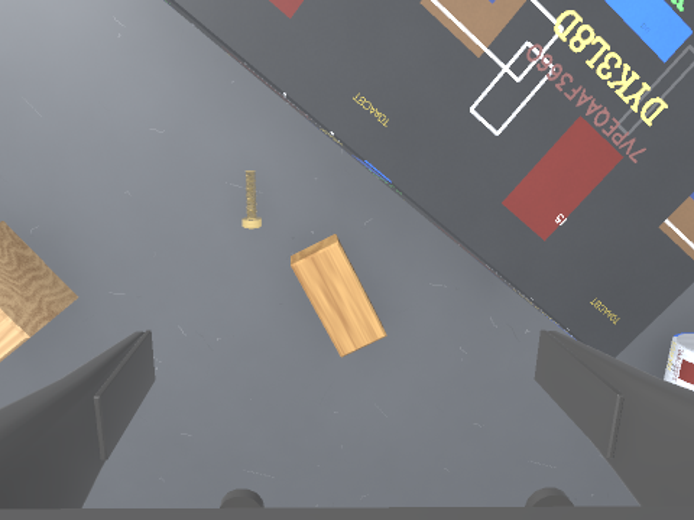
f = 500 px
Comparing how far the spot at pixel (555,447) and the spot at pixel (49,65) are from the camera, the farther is the spot at pixel (555,447).
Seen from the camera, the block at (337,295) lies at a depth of 0.239 meters.
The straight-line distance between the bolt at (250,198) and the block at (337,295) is 0.062 meters.
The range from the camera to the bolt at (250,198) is 0.235 meters.
